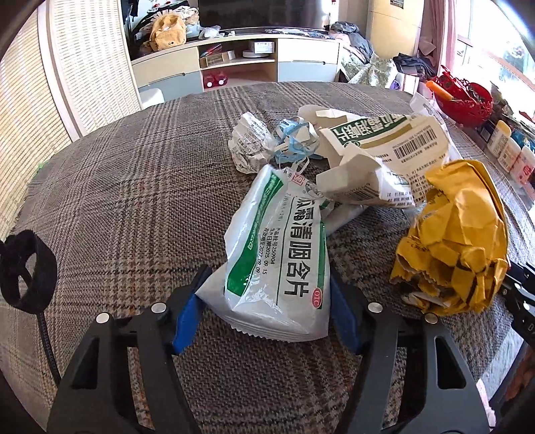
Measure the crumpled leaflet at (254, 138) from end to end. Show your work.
Real span ≈ 4.6 cm
Edge pixels: (235, 167), (265, 123)
Span in the image = √((265 − 235)² + (167 − 123)²) = 53 px
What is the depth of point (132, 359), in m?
0.083
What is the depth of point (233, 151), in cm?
17.0
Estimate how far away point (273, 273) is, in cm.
9.4
